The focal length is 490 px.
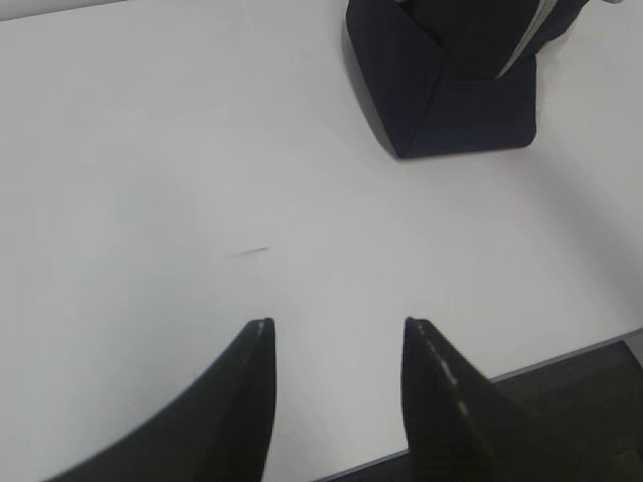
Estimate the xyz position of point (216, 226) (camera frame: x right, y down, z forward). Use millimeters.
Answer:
(-92, 1, 432)

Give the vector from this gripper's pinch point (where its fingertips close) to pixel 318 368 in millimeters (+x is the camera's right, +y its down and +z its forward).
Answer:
(-5, 69, 239)

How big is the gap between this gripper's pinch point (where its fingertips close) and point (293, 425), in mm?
240

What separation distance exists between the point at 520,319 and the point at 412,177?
15.9 cm

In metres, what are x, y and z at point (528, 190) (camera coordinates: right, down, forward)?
(0.189, -0.031, 0.453)

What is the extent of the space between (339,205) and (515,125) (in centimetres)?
18.3

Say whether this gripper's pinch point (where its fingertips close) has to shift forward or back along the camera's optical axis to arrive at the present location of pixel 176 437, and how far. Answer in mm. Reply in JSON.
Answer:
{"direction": "back", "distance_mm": 49}

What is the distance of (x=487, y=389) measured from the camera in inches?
3.38

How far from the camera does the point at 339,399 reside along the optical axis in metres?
0.346

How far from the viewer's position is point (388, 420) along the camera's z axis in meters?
0.338

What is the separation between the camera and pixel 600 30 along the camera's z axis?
0.595 m

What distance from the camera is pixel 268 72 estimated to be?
553mm

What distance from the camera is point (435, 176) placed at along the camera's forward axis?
464mm

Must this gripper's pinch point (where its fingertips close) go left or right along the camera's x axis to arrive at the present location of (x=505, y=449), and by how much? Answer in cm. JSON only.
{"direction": "right", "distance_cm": 2.2}

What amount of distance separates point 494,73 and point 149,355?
1.143 feet

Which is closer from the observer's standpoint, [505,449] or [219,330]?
[505,449]

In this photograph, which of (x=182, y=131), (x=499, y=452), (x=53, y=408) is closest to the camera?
(x=499, y=452)

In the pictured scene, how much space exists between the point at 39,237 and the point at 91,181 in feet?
0.225

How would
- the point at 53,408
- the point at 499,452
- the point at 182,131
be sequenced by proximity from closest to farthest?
1. the point at 499,452
2. the point at 53,408
3. the point at 182,131

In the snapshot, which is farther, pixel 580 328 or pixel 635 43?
pixel 635 43

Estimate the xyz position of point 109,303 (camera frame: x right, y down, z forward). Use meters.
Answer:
(-0.166, 0.062, 0.389)

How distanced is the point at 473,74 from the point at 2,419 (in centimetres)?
43.0

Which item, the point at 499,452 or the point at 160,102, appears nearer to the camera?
the point at 499,452

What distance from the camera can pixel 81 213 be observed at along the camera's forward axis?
1.443 ft

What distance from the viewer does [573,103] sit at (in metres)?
0.521

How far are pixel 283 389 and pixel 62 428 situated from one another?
15.0 cm

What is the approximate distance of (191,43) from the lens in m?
0.583
